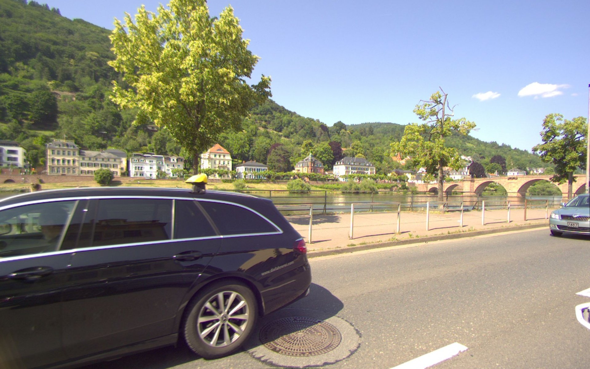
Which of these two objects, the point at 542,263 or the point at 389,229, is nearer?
the point at 542,263

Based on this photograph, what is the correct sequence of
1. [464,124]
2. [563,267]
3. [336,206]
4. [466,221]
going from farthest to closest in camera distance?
[464,124], [336,206], [466,221], [563,267]

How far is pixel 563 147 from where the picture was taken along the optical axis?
20.4 m

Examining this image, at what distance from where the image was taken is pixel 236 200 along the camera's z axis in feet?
9.63

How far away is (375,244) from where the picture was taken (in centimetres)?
783

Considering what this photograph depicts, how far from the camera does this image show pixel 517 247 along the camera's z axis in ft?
25.4

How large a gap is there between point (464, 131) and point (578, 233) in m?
8.01

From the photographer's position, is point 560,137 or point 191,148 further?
point 560,137

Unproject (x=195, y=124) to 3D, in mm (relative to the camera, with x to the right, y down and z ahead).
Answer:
(-3627, -2143, 10839)

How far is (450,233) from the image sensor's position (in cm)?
972

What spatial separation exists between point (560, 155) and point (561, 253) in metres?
18.9

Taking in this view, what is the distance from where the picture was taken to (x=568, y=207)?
32.7 feet

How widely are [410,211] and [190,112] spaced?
1073 cm

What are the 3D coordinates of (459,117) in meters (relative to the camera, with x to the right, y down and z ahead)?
(8.76, -3.62, 16.36)

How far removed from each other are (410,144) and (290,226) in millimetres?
16271

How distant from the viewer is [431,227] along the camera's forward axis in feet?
33.9

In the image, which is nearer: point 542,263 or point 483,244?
point 542,263

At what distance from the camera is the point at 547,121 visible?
819 inches

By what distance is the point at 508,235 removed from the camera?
981 cm

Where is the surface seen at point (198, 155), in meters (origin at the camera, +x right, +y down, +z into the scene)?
(-3.33, -1.02, 10.18)

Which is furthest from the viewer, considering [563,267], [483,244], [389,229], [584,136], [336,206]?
[584,136]

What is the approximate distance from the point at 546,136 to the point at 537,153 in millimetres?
1220

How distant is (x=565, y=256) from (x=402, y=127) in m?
11.8
